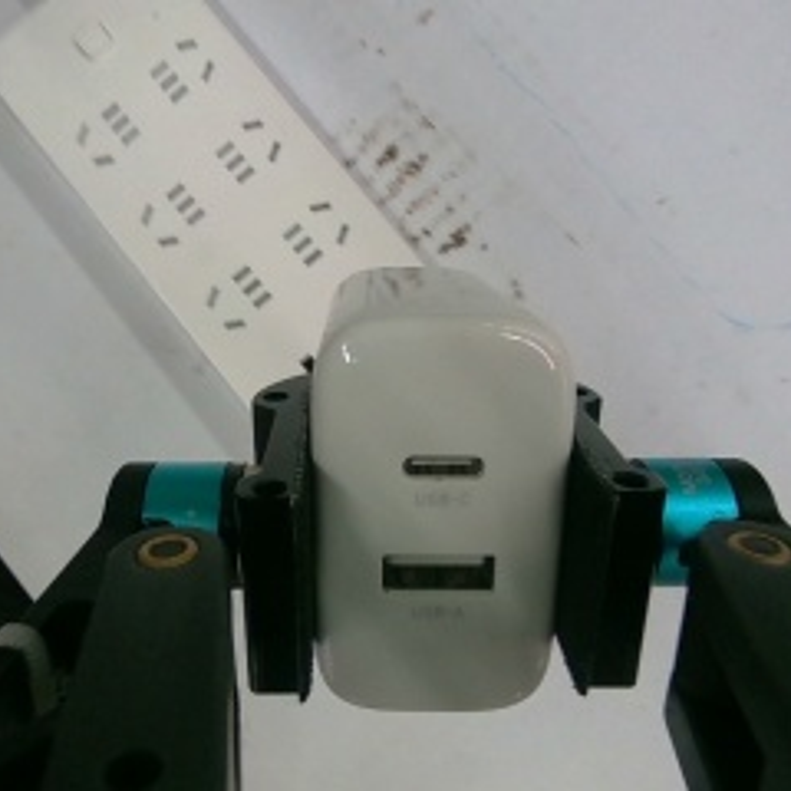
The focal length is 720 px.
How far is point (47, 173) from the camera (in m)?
0.312
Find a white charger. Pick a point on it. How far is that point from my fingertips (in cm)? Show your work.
Where the fingertips would meet: at (401, 436), depth ≈ 11.2 cm
White charger: at (446, 403), depth ≈ 8.5 cm
Forward = object depth - fingertip depth = 8.5 - 11.2 = -2.7 cm
Right of the fingertips ≈ 0.3 cm
Down from the fingertips ≈ -0.5 cm
Total distance = sqrt(forward^2 + right^2 + down^2) = sqrt((-2.7)^2 + 0.3^2 + (-0.5)^2) = 2.8 cm
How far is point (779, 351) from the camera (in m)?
0.285
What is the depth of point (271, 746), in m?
0.300
